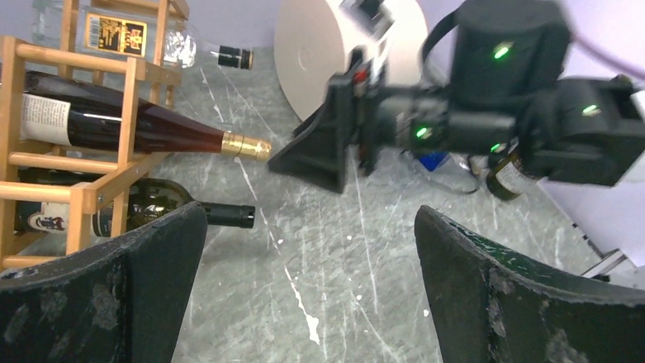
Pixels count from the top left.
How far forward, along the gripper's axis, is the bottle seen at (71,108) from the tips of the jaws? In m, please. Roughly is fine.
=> Approximately 0.20 m
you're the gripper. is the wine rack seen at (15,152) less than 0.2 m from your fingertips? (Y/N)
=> N
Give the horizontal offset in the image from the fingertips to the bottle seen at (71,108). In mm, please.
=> 264 mm to the left
